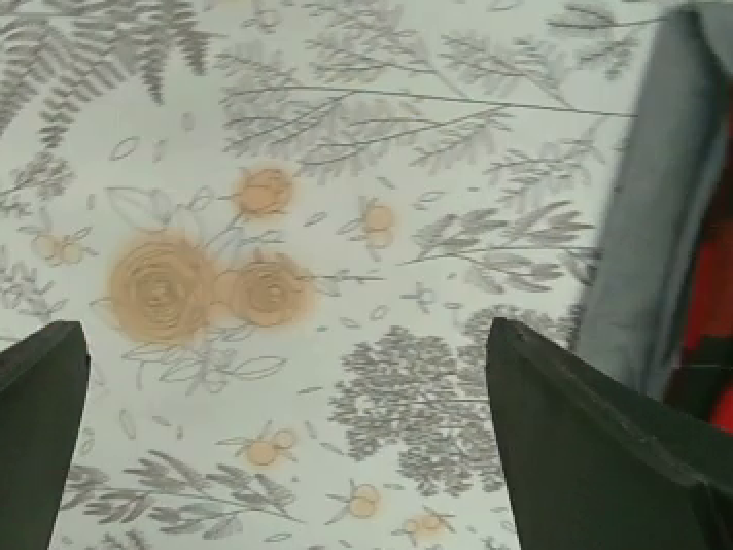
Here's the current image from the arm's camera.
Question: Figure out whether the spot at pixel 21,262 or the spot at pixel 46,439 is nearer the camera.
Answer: spot at pixel 46,439

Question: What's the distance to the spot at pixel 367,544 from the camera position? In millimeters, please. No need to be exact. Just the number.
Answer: 345

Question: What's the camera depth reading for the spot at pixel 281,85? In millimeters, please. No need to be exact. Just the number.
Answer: 298

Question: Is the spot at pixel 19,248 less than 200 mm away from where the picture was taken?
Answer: No

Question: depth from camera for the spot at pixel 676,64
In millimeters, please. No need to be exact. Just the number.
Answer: 305

